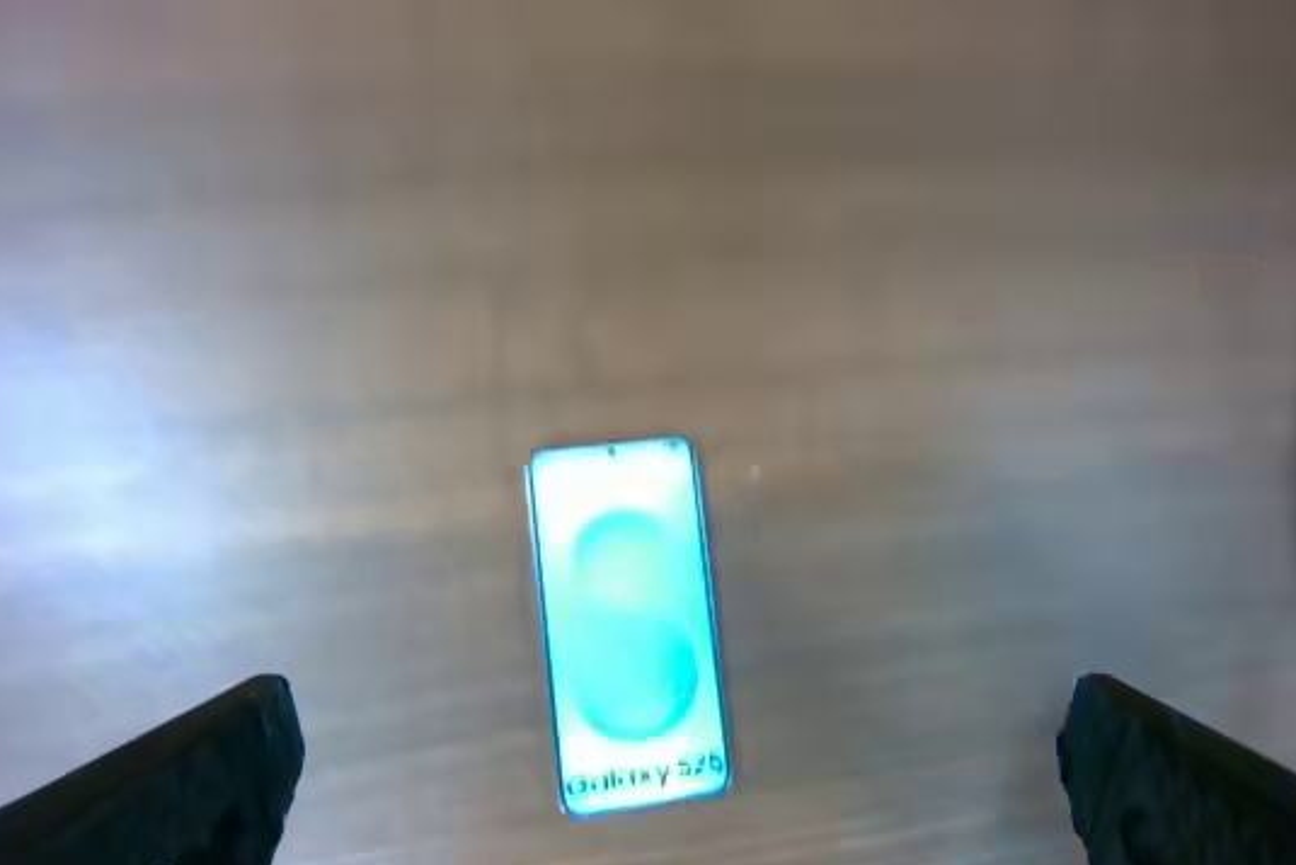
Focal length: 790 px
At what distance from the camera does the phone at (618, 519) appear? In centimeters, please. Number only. 34
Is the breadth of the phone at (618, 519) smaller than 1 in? no
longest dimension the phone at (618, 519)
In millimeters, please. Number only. 152
